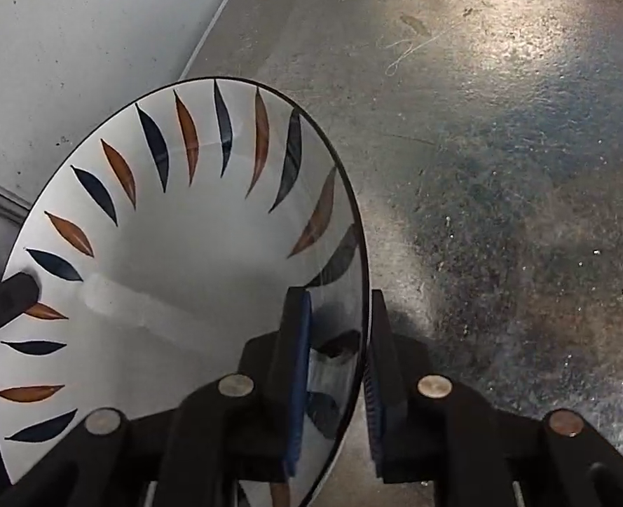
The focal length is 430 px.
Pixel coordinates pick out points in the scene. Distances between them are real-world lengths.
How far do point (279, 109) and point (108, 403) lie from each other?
14.8 cm

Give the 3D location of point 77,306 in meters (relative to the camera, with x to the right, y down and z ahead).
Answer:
(-0.116, 0.029, 0.191)

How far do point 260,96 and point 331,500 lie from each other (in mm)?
139

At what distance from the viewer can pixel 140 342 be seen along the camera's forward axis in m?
0.174

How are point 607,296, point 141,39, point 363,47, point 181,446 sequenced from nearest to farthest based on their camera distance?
point 181,446, point 607,296, point 363,47, point 141,39

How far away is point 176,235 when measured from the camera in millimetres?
179

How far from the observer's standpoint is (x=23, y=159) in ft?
0.680

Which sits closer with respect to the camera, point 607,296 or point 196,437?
point 196,437

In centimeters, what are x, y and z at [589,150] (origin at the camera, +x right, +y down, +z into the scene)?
(9.0, -3.1, 11.5)

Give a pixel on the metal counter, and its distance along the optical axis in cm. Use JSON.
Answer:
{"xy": [579, 211], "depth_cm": 11.2}

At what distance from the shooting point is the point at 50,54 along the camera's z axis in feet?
0.665

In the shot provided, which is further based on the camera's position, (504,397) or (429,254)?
(429,254)

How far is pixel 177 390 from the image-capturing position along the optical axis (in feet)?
0.520

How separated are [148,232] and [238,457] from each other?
0.139m

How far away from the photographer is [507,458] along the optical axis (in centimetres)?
6.7

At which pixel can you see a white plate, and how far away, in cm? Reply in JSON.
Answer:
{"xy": [193, 260], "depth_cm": 17.1}

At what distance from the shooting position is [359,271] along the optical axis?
0.351ft

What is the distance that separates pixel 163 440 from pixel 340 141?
4.94 inches

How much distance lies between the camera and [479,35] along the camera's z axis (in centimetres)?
14.7
